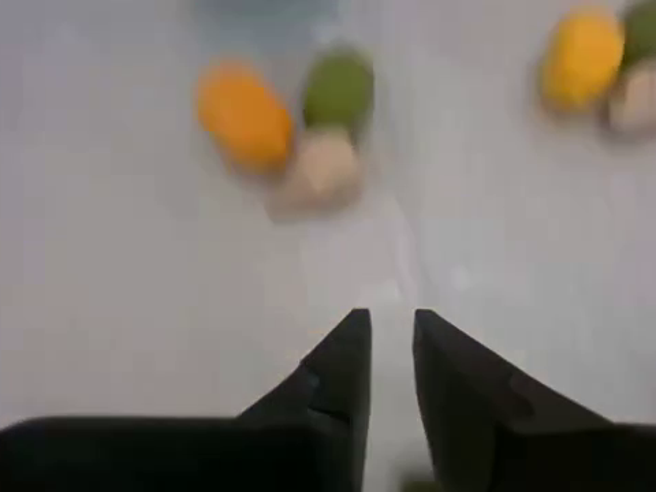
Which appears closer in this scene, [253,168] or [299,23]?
[253,168]

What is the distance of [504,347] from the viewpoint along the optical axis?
26.6 centimetres

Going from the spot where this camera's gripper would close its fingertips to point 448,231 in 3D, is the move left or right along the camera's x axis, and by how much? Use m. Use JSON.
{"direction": "right", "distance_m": 0.062}

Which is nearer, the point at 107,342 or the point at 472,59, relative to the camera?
the point at 107,342

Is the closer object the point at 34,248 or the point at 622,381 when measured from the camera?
the point at 622,381

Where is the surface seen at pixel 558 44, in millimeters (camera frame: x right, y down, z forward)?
(153, -133, 284)

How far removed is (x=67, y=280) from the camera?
0.931ft

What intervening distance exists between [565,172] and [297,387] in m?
0.290

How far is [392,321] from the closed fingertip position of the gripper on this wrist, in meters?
0.168

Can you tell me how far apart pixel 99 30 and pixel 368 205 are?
0.233 m

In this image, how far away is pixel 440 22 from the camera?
324mm

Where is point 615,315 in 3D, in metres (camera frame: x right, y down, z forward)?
(0.182, 0.044, 0.269)

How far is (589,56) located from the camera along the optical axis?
0.880 feet

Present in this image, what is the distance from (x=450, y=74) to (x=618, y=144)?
12.7 cm

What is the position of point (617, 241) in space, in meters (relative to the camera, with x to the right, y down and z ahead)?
(0.191, -0.003, 0.280)

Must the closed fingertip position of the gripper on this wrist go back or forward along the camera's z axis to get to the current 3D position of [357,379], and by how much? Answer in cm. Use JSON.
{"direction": "back", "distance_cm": 3.9}

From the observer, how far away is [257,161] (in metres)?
0.274

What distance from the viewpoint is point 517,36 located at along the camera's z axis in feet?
1.048

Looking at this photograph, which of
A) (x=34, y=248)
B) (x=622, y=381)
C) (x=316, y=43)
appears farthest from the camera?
(x=316, y=43)

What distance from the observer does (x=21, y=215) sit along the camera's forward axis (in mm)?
295

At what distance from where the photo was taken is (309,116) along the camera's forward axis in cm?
28.4

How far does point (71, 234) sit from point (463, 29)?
306mm

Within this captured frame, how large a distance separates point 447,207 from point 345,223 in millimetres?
69

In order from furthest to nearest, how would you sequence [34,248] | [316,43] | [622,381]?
1. [316,43]
2. [34,248]
3. [622,381]

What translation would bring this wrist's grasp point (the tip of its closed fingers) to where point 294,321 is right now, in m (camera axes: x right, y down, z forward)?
(-0.037, 0.027, 0.166)

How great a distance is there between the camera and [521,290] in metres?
0.275

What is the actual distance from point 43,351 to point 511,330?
0.934ft
